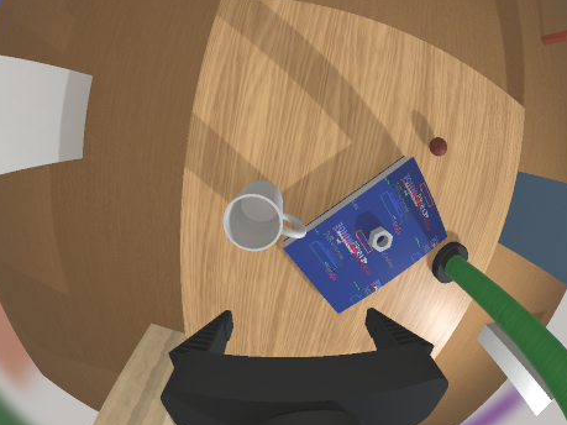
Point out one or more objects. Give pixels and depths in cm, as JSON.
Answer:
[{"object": "nut", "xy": [383, 242], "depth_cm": 34.2}, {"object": "mug", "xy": [258, 218], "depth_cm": 36.4}, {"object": "book", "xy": [351, 225], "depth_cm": 34.0}, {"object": "ball", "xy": [437, 146], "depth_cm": 30.7}]

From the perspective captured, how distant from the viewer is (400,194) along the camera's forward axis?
327 millimetres

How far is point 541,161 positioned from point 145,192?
284.4cm

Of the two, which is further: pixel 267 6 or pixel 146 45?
pixel 146 45

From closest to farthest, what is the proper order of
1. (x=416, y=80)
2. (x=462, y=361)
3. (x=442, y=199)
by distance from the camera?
(x=416, y=80), (x=442, y=199), (x=462, y=361)

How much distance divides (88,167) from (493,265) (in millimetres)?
2870

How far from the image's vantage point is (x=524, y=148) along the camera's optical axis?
3.272 ft

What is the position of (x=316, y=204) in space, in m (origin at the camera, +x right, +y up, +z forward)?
(0.052, 0.013, 0.363)

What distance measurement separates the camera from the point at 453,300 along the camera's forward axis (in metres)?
0.430

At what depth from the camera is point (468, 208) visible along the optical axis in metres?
0.366

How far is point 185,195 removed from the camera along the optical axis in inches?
14.06

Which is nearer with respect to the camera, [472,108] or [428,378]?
[428,378]

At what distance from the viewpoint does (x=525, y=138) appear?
38.43 inches

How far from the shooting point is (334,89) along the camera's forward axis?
313 millimetres

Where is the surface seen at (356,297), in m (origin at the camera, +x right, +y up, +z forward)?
(0.127, -0.149, 0.377)

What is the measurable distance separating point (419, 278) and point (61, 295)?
253.5cm

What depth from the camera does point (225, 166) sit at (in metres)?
0.345

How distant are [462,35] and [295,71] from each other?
146.5 cm
